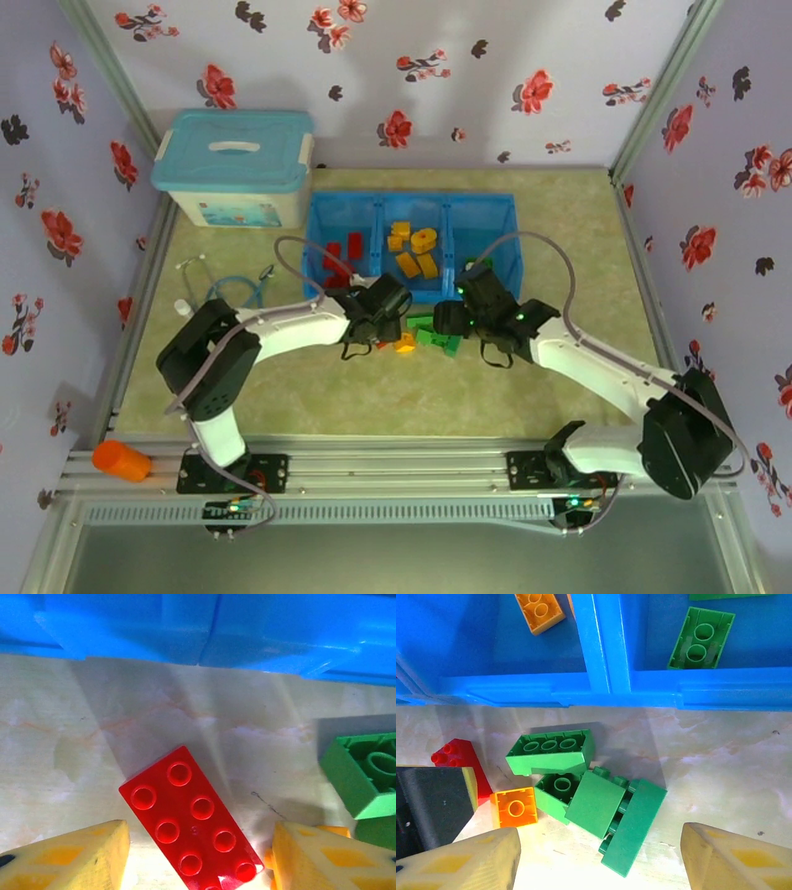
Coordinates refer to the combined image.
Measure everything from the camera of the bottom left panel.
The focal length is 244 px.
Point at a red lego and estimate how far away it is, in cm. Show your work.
Pixel: (195, 819)
Edges: (161, 849), (225, 807)
Span in the image = √((225 - 161)² + (849 - 807)²) = 77 px
Actual span ≈ 3.0 cm
Depth = focal length · actual span / span in the image = 244 · 3.0 / 77 = 9.5 cm
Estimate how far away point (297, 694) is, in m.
0.12
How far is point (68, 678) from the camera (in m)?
0.11
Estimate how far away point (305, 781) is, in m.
0.12
